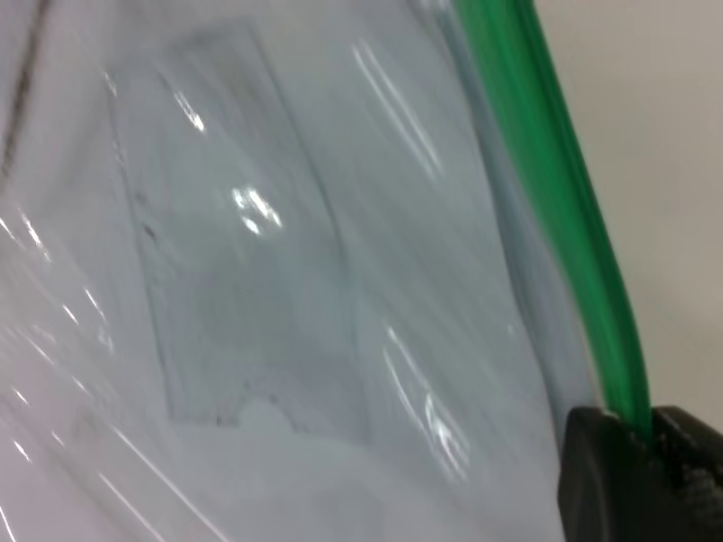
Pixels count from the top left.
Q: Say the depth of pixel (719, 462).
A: 10.4 cm
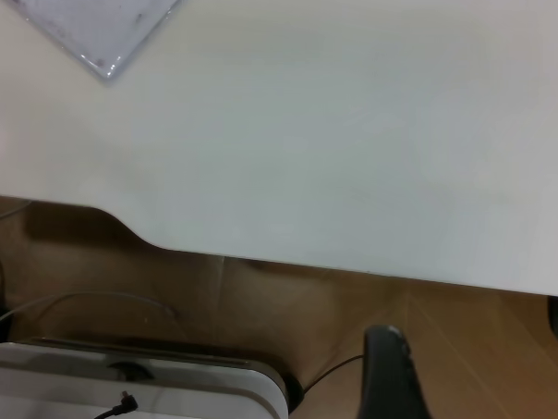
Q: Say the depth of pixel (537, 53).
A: 43.4 cm
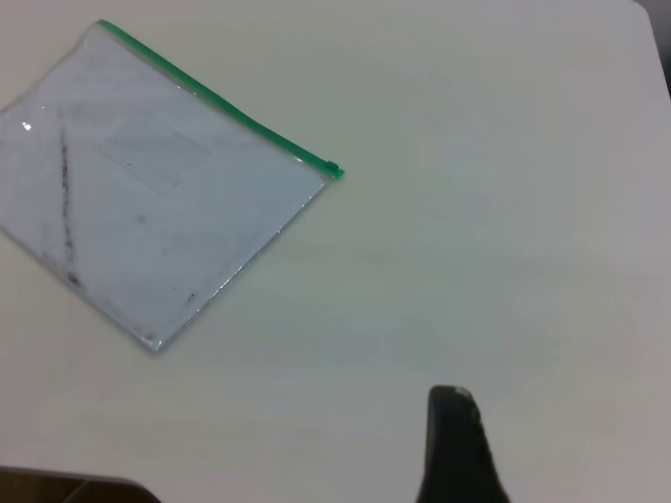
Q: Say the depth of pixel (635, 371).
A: 46.4 cm
